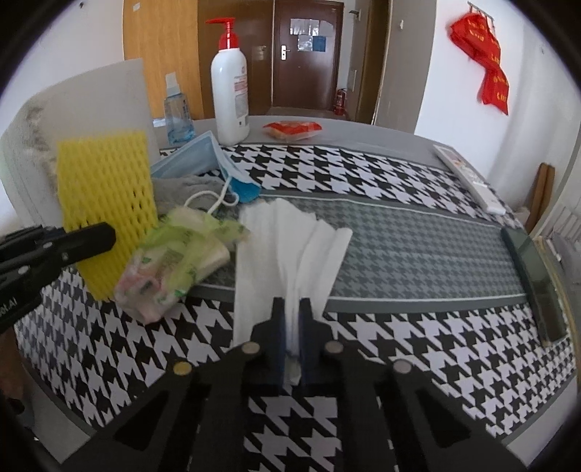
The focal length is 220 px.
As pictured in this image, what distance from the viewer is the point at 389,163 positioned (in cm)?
27.2

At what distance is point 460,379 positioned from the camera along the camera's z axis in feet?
0.31

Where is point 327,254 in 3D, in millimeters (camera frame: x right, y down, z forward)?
(25, 5, 151)

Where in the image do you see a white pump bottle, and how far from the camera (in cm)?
(230,94), 23.5 cm

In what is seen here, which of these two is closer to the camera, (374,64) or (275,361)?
(275,361)

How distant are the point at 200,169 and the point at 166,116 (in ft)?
0.54

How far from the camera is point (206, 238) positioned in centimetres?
12.1

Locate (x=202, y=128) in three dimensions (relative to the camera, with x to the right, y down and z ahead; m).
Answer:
(-0.171, -0.228, 0.359)

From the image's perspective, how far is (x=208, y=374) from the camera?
0.213 ft

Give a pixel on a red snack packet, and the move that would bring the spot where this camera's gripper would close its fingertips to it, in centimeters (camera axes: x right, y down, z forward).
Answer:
[292, 129], offset (0.1, -20.2, 15.4)

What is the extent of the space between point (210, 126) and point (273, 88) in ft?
11.34

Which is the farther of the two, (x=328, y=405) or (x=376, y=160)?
(x=376, y=160)

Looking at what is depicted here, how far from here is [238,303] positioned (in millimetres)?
130

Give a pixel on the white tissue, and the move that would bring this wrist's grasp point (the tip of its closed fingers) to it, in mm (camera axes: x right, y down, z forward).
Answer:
(290, 247), offset (-1, -37, 18)

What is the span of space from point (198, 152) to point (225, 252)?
15.0 centimetres

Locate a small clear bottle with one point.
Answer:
[177, 116]

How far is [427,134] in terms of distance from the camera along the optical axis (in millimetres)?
988

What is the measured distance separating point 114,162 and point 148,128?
6.25 inches

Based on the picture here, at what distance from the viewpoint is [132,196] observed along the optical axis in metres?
0.12

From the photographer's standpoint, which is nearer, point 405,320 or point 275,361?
point 275,361

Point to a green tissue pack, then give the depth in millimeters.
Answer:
(182, 261), 115 millimeters

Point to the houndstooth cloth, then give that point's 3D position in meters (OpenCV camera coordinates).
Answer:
[417, 250], at (0.107, 0.003, 0.167)

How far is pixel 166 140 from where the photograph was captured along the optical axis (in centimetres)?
32.9
